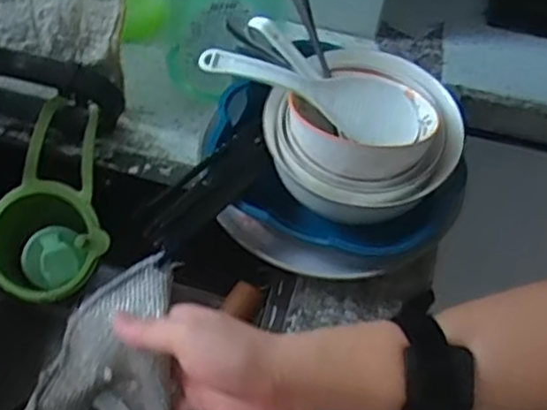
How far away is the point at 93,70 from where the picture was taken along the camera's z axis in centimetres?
56.3

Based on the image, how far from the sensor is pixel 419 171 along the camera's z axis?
0.475 m

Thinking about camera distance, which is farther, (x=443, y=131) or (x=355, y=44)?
(x=355, y=44)

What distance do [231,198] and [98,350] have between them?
0.154 m

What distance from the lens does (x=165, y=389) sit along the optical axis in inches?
15.99

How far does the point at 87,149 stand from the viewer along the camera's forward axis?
0.591 m

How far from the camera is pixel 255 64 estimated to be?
1.602 ft

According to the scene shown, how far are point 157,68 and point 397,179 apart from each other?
0.939 ft

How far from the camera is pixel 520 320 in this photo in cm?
36.0

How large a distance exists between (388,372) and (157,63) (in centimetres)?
40.3

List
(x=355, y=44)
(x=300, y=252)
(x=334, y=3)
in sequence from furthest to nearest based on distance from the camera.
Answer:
(x=334, y=3), (x=355, y=44), (x=300, y=252)

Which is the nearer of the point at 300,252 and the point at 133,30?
the point at 300,252

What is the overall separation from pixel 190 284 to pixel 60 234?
0.168 m

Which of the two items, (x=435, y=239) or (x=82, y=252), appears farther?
(x=82, y=252)

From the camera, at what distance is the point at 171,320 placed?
0.379m

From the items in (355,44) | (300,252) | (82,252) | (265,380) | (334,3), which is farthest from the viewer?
(334,3)

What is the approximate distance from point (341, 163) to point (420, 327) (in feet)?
0.460

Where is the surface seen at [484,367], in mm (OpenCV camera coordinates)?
(114, 87, 358)

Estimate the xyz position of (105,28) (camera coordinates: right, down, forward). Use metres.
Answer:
(-0.140, -0.147, 0.535)

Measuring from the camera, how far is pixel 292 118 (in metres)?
0.477

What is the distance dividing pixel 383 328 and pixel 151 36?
41.6 cm

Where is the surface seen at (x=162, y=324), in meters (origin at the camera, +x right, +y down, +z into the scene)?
(-0.064, 0.069, 0.375)

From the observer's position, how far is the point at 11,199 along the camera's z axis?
60.3cm
